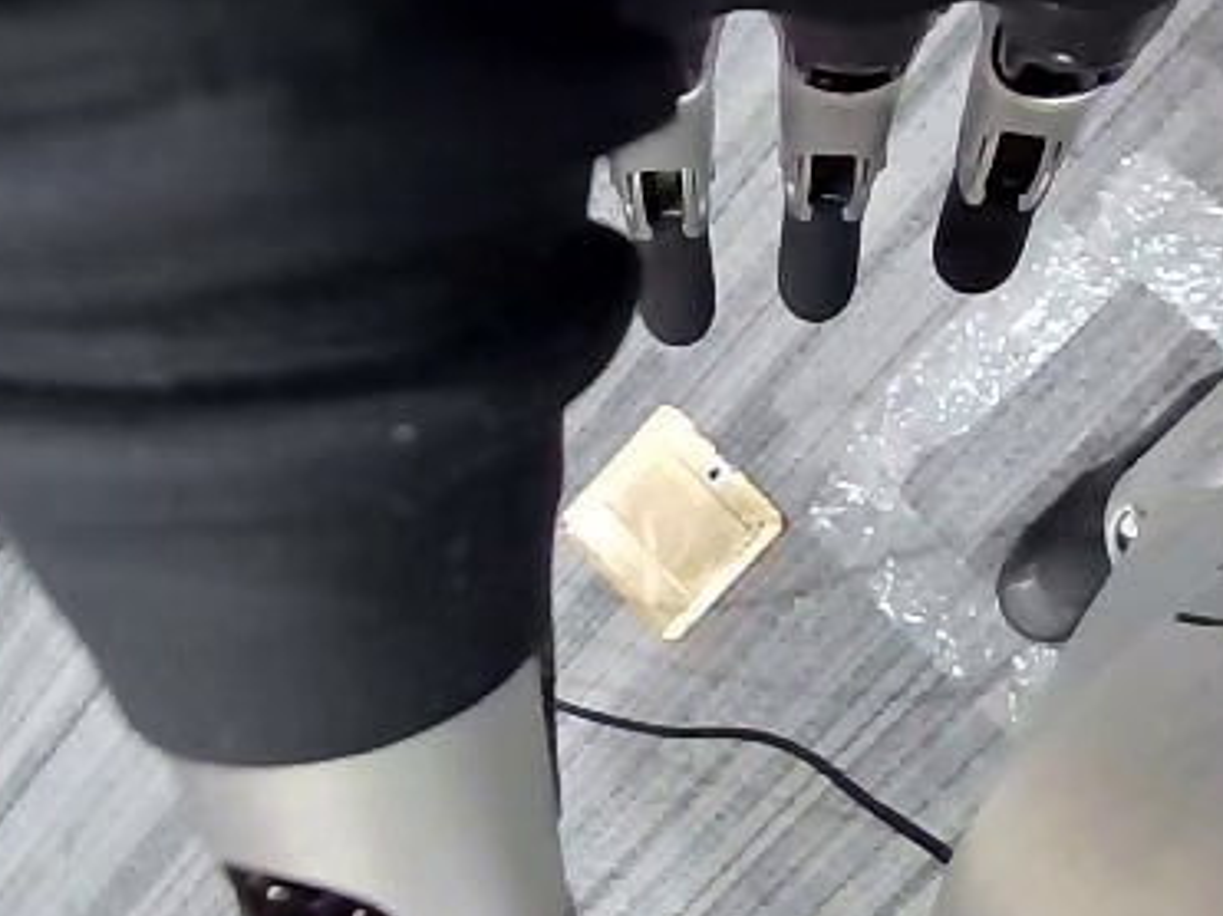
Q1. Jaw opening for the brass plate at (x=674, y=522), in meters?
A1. 0.103 m.

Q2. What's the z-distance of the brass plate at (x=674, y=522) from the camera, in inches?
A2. 23.5 in.

